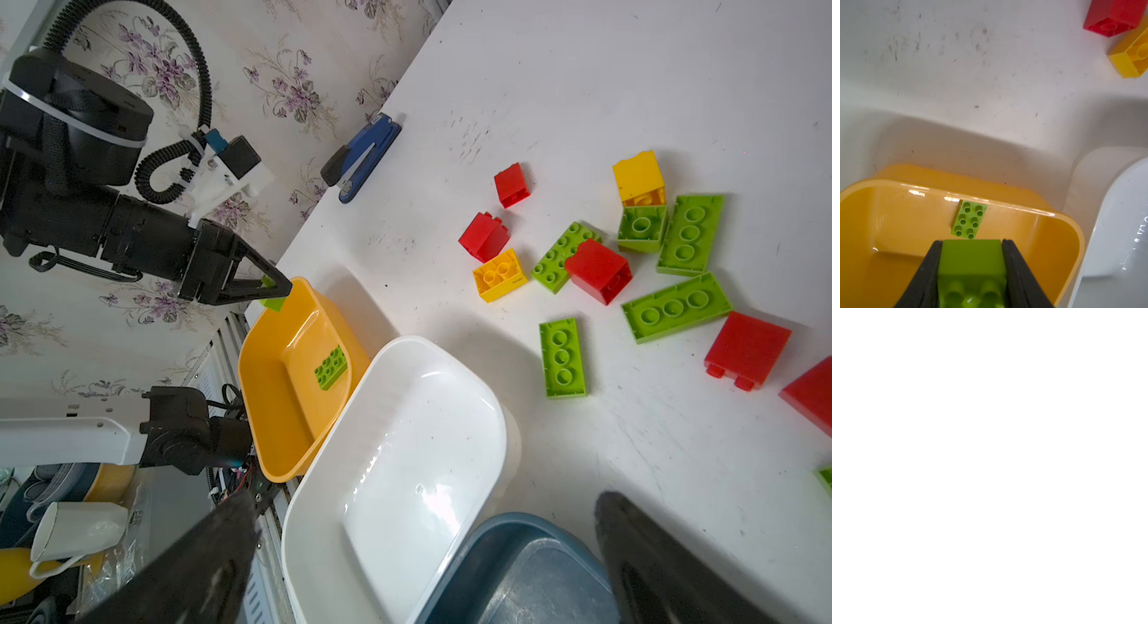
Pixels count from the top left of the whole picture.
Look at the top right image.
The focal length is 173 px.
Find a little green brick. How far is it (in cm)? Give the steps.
Position in the image: (972, 262)
Edge pixels: (937, 273), (1006, 273)
Size in the image = 1006 - 937 = 69 px
Real size: about 2.8 cm
Distance from the camera = focal length * real size / size in the image = 173 * 2.8 / 69 = 7.0 cm
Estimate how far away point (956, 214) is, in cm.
21.7
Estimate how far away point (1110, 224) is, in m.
0.25
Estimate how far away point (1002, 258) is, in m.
0.08
